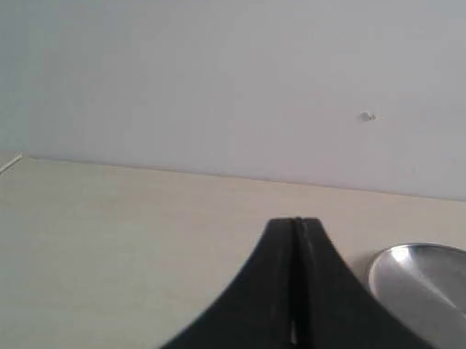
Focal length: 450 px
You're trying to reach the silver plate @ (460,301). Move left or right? right
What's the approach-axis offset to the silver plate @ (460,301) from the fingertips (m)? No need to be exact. ~0.29 meters
